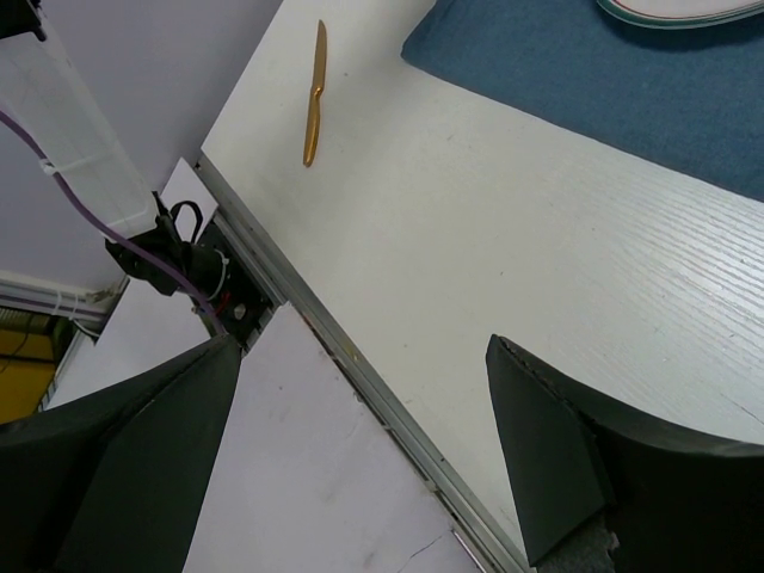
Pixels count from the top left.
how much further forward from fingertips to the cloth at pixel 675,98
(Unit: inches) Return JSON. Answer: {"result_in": 8.3}
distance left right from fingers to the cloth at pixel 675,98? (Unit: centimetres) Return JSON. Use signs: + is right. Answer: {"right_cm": 19.7}
